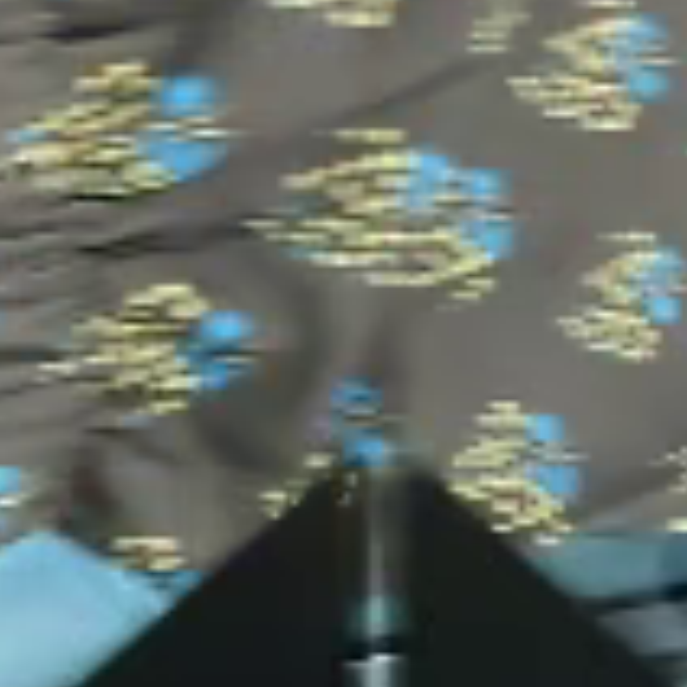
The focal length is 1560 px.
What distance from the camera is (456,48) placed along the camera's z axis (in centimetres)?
32.0

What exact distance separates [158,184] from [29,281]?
31mm

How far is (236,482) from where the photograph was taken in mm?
312

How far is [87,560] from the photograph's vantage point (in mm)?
319

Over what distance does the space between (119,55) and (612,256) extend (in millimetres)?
126

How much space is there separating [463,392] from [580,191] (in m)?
0.052

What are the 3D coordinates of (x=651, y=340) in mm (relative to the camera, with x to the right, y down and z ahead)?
(71, -1, 363)

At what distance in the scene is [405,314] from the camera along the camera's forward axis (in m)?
0.328

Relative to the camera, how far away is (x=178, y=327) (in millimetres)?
304

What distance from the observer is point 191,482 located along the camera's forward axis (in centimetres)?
30.8

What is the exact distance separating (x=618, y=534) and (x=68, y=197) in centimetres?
15.8

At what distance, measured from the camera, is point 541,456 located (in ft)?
1.153

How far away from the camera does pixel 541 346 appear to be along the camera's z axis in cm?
34.7

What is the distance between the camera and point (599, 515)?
36.4 centimetres

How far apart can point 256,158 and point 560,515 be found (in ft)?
0.373

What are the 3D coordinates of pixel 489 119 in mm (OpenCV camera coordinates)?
(31, -47, 329)

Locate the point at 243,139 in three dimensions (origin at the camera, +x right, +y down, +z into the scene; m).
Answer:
(-0.020, -0.040, 0.302)

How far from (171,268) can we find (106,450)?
0.037m
